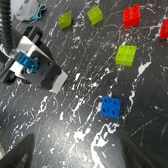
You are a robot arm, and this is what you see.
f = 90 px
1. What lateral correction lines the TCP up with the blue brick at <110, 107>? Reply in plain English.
5.8cm right or so.
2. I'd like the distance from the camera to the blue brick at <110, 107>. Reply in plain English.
The depth is 17.0cm.
